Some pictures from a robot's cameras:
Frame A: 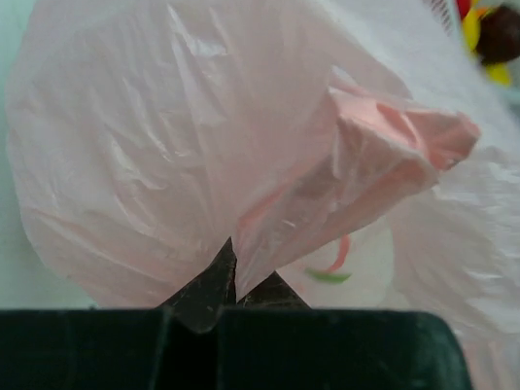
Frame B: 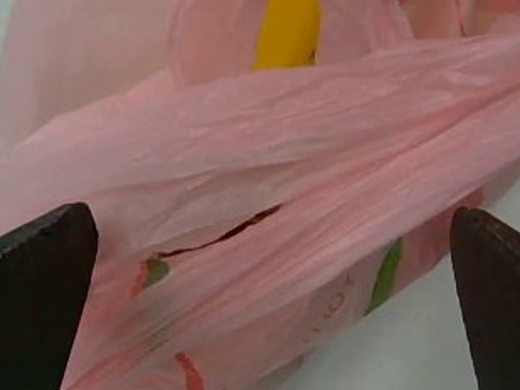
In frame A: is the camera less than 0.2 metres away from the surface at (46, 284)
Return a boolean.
False
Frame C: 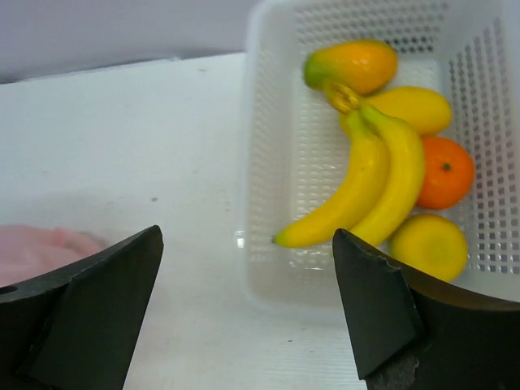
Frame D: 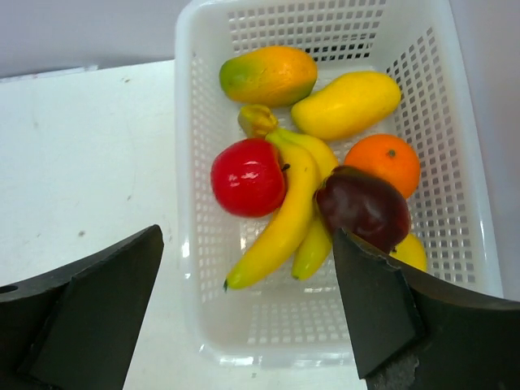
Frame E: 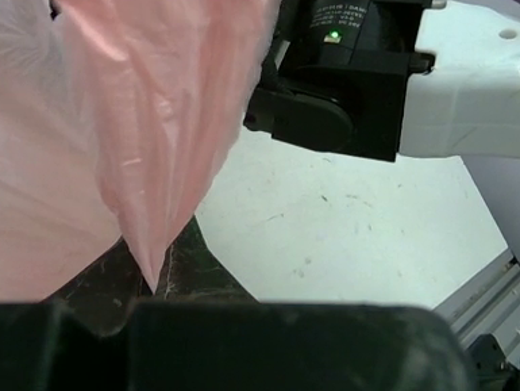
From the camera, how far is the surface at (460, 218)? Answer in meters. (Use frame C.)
The distance between the lens and the surface at (460, 218) is 0.333 metres.
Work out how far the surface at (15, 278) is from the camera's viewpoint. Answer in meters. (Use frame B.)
Measured from the camera, the surface at (15, 278) is 0.116 metres away.
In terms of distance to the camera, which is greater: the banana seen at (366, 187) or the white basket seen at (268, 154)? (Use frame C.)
Depth comparison of the banana seen at (366, 187) and the white basket seen at (268, 154): the farther is the white basket.
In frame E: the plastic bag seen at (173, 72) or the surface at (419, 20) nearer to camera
Between the surface at (419, 20) and the plastic bag seen at (173, 72), the nearer to the camera turns out to be the plastic bag seen at (173, 72).
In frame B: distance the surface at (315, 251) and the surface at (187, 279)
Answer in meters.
The Euclidean distance from the surface at (315, 251) to the surface at (187, 279) measures 0.032 metres.
